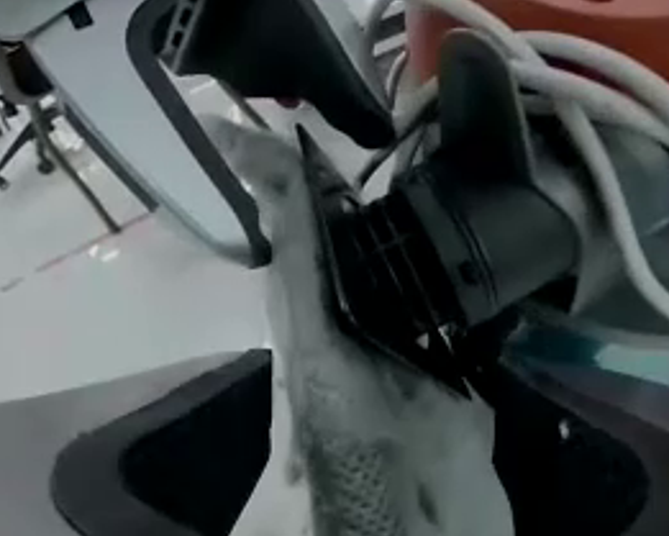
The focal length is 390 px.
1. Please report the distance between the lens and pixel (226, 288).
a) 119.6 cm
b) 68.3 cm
b
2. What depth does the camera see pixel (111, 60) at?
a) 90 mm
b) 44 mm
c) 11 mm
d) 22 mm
a
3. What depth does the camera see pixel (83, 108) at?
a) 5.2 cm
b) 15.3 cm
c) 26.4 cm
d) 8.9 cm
d
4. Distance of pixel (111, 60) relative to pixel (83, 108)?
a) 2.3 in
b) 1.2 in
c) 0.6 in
c
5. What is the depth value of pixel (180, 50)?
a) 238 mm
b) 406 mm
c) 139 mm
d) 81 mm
c
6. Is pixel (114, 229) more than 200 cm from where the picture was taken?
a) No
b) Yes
a
